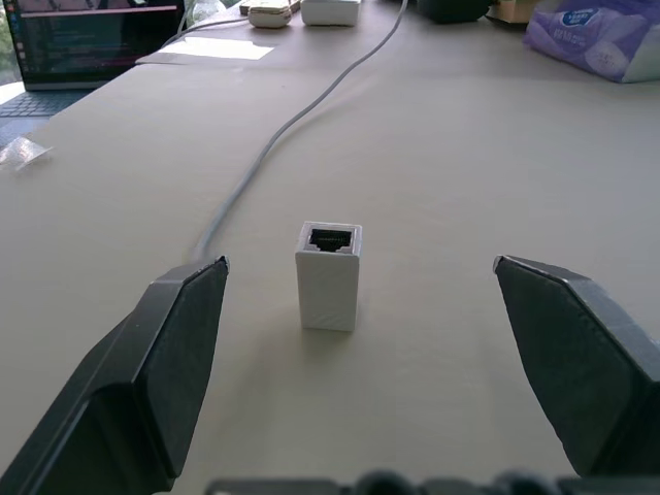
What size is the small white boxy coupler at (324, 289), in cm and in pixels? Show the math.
Actual size ~ 3.6 cm
Opposite edges: (322, 328), (330, 223)
Size in the image = sqrt((330 - 322)**2 + (328 - 223)**2) = 105 px
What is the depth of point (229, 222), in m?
0.185
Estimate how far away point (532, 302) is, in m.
0.087
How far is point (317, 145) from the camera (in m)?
0.244
